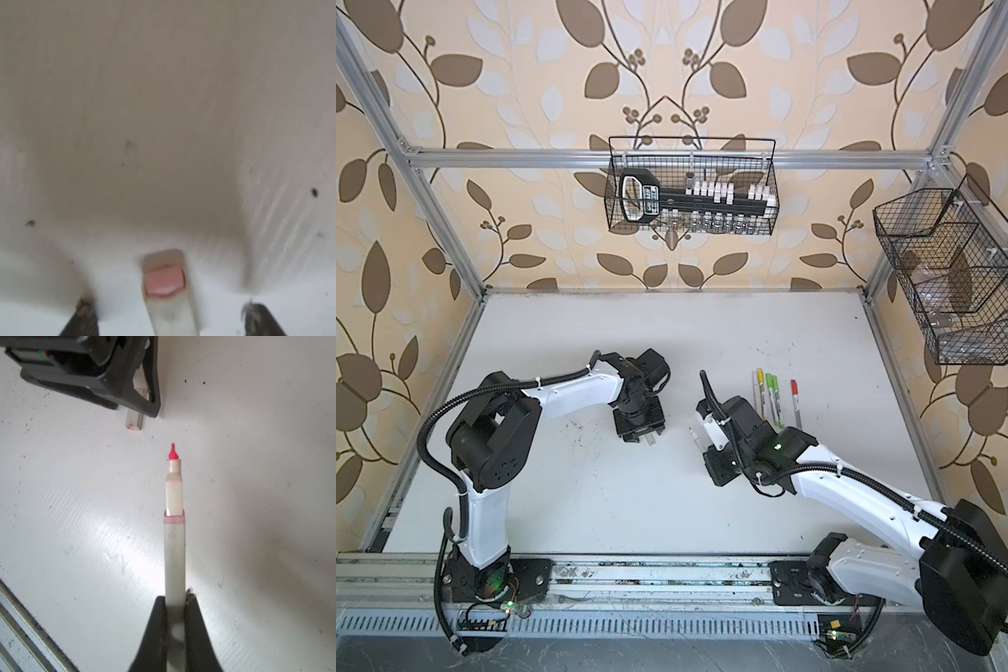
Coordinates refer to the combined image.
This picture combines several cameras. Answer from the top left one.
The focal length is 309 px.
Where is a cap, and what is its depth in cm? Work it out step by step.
Pixel: (175, 330)
Endpoints: (151, 321), (194, 312)
Size in pixels = sqrt((194 - 151)^2 + (321 - 312)^2) = 44 px
True size ≈ 1.4 cm
Distance = focal length * true size / size in pixels = 309 * 1.4 / 44 = 9.8 cm
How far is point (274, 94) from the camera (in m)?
0.070
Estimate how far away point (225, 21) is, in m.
0.060
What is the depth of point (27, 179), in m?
0.072
